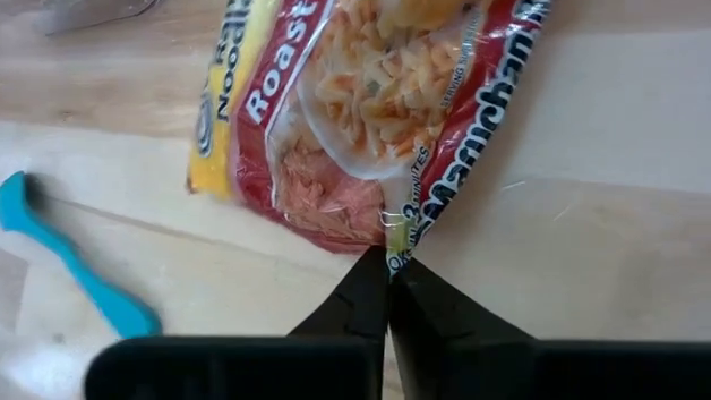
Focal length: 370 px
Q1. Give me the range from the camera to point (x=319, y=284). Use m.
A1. approximately 0.139 m

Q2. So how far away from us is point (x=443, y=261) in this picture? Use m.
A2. approximately 0.120 m

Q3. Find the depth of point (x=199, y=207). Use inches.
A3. approximately 6.7 in

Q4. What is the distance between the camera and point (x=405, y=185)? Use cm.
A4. approximately 9.4 cm

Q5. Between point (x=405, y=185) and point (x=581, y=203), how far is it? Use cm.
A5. approximately 5.3 cm

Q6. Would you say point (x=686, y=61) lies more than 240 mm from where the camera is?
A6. no

